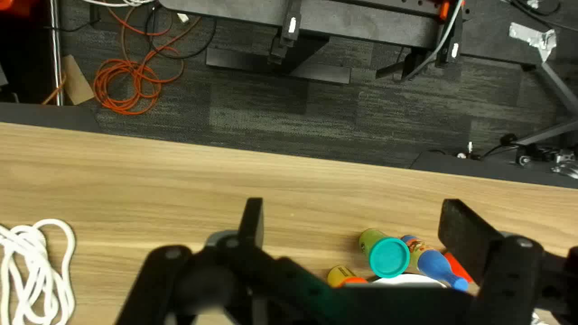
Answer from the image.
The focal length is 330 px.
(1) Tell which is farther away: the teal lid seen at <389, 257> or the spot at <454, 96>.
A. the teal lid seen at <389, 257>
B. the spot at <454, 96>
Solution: B
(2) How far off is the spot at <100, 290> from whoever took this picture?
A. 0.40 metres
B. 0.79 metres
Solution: A
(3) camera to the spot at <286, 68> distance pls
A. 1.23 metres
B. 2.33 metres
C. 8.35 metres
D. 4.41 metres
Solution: A
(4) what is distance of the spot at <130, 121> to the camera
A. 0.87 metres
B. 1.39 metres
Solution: B
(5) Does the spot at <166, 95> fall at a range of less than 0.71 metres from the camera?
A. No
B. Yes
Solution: A
